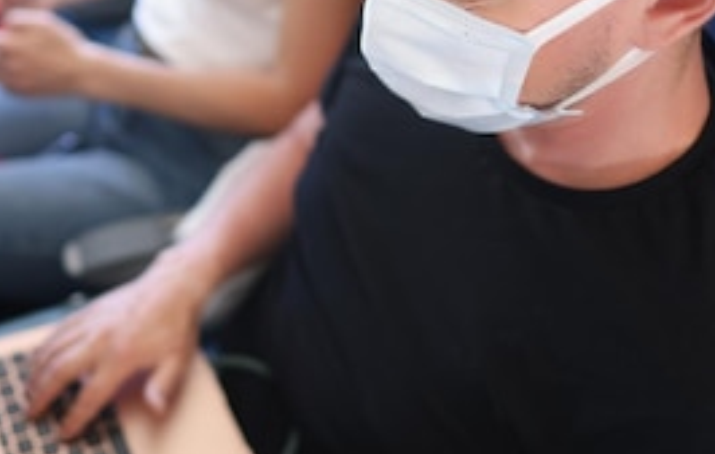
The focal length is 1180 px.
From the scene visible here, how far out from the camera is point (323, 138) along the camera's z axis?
3.89 feet

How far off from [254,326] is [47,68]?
1.30 feet

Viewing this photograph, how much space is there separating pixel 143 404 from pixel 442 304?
0.32 meters

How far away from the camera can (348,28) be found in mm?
1296

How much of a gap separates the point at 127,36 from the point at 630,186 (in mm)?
928

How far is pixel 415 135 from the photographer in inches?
42.4

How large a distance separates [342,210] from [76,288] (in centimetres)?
47

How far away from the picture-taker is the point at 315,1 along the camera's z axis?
1.27 m

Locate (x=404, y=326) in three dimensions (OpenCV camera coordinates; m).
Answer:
(0.04, 0.09, 1.06)

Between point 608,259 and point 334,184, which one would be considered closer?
point 608,259

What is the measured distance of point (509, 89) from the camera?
873 millimetres

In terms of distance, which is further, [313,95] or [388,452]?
[313,95]

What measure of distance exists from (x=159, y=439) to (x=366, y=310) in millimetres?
233

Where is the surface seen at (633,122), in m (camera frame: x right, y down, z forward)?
(0.21, -0.08, 0.92)

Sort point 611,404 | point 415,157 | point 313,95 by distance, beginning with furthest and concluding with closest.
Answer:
point 313,95 → point 415,157 → point 611,404

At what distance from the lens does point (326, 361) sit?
3.76 feet

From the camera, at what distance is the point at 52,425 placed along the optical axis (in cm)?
111

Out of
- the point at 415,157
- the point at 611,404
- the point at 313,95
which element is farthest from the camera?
the point at 313,95

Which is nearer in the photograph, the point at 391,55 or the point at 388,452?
the point at 391,55

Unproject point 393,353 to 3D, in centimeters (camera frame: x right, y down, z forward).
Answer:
(3, 11, 107)

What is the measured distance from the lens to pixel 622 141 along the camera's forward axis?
93 centimetres

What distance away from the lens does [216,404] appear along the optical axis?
115 cm

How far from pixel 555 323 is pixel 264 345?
42 cm
